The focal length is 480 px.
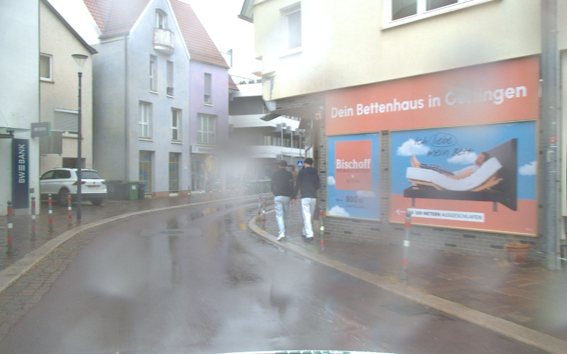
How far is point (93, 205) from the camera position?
21.4 meters

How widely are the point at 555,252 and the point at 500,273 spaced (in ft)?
3.29

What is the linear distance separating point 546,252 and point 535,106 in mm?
2271

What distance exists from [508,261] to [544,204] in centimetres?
112

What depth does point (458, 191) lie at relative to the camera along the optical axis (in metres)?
8.88

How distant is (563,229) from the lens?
701cm

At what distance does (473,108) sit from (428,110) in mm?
879

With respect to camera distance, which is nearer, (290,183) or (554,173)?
(554,173)

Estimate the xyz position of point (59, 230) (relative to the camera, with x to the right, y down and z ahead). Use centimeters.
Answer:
(-589, 139, 1229)

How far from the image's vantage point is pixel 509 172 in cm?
821

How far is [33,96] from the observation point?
16.3m

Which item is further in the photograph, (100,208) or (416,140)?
(100,208)

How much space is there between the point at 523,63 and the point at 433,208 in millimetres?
2944

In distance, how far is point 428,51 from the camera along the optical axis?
9.19 m

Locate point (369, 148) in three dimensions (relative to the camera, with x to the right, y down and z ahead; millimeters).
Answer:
(1777, -532, 10412)

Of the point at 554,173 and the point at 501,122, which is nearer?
the point at 554,173

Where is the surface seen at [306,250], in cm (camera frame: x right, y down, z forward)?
(37, 145, 947)

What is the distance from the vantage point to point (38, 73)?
16.4 metres

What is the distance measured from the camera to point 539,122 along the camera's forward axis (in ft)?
25.8

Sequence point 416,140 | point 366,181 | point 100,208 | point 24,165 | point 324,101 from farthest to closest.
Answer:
point 100,208 > point 24,165 > point 324,101 > point 366,181 > point 416,140

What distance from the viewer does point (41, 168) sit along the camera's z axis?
16.6m

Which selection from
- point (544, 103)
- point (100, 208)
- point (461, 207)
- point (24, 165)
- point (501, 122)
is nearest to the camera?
point (544, 103)

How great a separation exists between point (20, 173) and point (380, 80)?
40.3 feet
